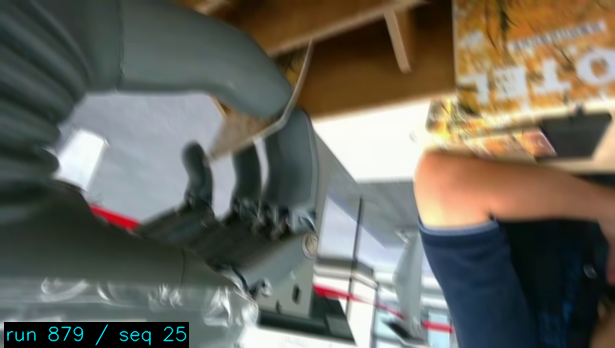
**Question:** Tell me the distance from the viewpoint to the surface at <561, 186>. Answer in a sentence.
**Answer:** I'd estimate 334 mm.

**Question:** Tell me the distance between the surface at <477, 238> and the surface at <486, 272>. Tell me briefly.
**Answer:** Close to 40 mm.

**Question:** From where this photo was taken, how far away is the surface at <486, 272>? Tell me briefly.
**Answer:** 359 mm from the camera.

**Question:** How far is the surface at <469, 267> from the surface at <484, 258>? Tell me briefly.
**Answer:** About 19 mm apart.

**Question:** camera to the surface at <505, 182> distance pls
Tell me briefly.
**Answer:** 342 mm from the camera.

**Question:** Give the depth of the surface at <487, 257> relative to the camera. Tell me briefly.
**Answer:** Somewhere near 356 mm.

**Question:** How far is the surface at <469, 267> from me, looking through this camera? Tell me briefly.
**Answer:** Looks like 364 mm.

